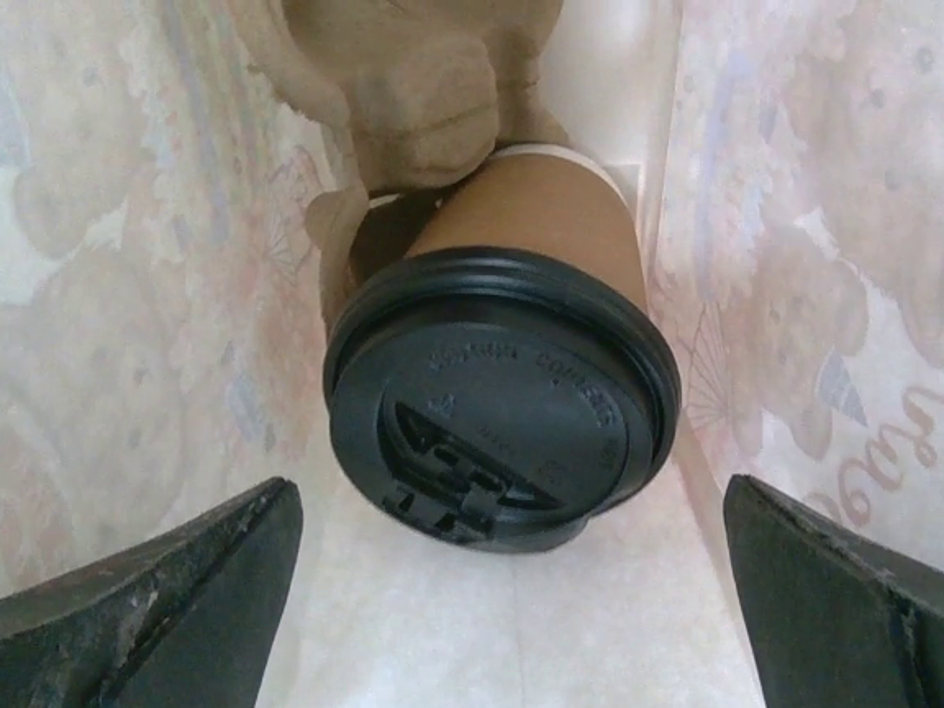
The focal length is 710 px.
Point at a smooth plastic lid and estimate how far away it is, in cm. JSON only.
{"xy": [503, 377], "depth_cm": 16.0}
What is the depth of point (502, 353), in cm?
15.6
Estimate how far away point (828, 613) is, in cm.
10.2
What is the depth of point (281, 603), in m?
0.14
